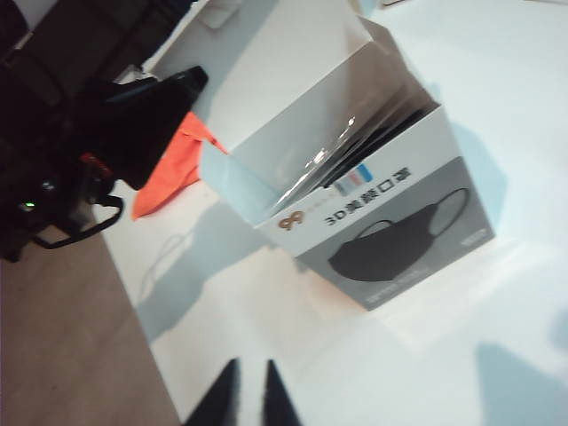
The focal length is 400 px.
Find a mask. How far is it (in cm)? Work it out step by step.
Location: (377, 256)
Edges: (346, 276), (469, 191)
Span in the image = sqrt((469 - 346)^2 + (276 - 191)^2) = 150 px
Physical span ≈ 10.0 cm
Depth = focal length * physical span / span in the image = 400 * 10.0 / 150 = 26.7 cm
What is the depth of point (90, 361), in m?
1.790
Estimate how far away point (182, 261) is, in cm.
52.3
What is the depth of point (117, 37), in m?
2.364
